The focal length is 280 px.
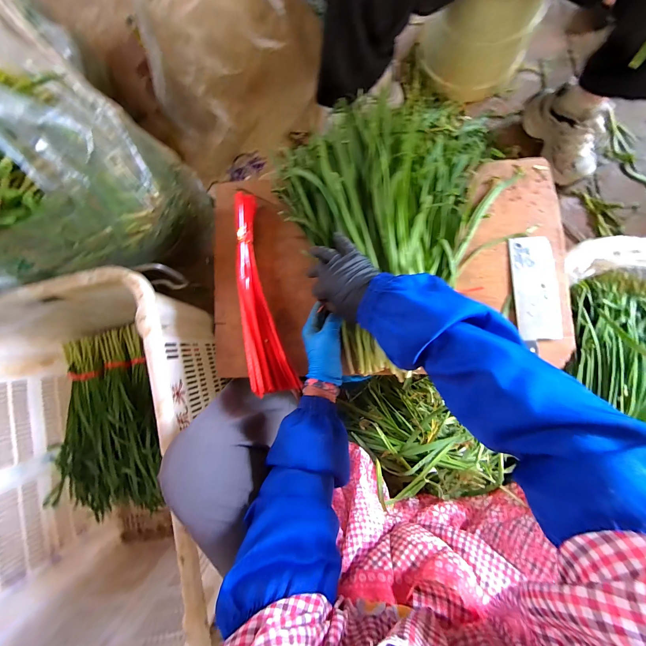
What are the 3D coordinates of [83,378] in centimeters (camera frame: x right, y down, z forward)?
(-60.3, 13.9, 70.2)

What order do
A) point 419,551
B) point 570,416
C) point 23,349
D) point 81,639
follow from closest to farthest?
point 570,416 → point 419,551 → point 81,639 → point 23,349

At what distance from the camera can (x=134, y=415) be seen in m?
0.681

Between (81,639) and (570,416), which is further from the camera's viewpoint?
(81,639)

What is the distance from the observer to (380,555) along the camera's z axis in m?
0.367

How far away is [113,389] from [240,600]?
2.127 ft

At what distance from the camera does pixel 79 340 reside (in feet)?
2.330

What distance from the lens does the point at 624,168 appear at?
0.754 m

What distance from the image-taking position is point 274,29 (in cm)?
64.1

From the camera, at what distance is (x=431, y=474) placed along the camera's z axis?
0.510m

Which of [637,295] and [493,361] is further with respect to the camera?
[637,295]

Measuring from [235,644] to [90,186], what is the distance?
0.549 meters

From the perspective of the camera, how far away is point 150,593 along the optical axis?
593mm

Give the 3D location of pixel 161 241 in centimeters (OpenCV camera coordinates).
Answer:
(-34.5, -17.5, 59.7)

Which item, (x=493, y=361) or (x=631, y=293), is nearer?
(x=493, y=361)

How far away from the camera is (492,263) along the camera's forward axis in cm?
48.0

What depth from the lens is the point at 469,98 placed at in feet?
2.647

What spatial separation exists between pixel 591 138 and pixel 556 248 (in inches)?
18.79

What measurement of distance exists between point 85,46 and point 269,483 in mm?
1420

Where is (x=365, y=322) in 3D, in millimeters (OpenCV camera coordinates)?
(50, -1, 329)

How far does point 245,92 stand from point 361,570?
99.5 centimetres

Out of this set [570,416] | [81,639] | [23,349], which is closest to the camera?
[570,416]

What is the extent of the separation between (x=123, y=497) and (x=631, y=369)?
1.169m
